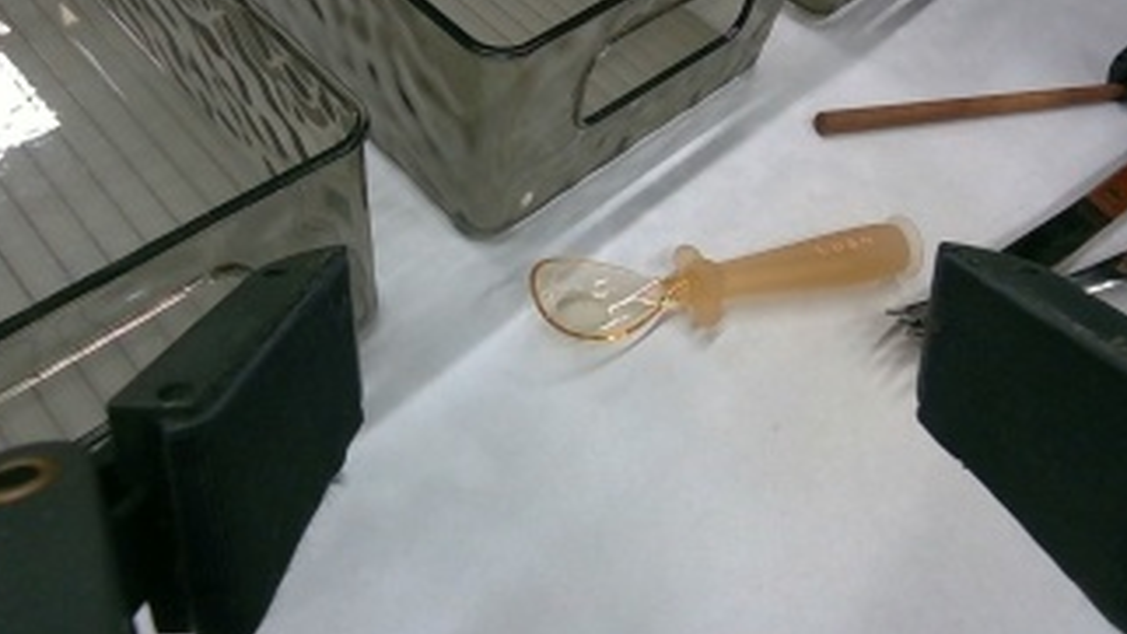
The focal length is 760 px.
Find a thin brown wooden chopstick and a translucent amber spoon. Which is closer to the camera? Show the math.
Thin brown wooden chopstick: pixel (866, 117), depth ~ 29.7 cm
Translucent amber spoon: pixel (600, 299), depth ~ 23.1 cm
Comparison: 23.1 < 29.7
Closer: translucent amber spoon
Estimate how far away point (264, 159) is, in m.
0.227
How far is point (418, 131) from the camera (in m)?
0.222
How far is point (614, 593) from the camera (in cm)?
18.2
